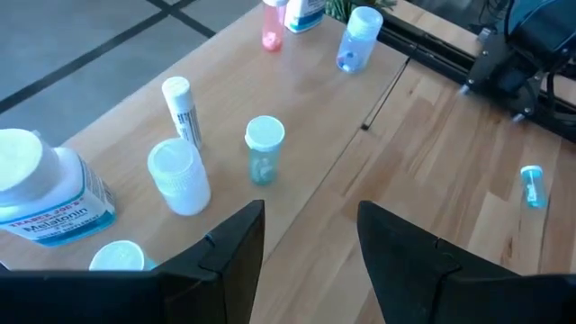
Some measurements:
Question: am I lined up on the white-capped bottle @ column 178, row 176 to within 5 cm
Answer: nope

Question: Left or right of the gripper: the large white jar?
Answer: left

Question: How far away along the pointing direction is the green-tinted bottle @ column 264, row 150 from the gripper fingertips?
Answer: 9.3 cm

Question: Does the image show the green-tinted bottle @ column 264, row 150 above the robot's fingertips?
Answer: yep

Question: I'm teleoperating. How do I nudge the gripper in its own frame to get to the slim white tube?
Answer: left by 8.6 cm, then up by 2.1 cm, then forward by 11.0 cm

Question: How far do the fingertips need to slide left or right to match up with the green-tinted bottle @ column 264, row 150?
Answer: left by 2.8 cm

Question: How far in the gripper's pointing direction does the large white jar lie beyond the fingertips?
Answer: 4.5 cm

